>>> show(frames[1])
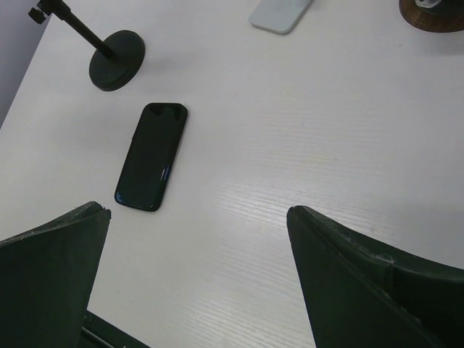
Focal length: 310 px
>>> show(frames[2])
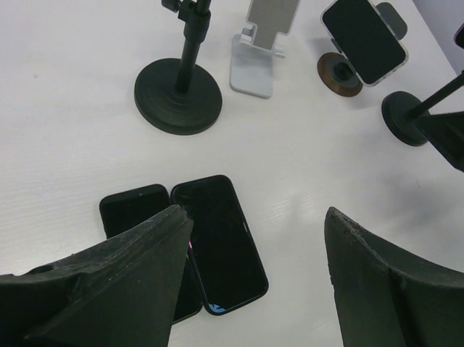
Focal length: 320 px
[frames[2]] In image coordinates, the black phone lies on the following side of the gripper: left.
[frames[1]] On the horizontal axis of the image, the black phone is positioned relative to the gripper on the left.
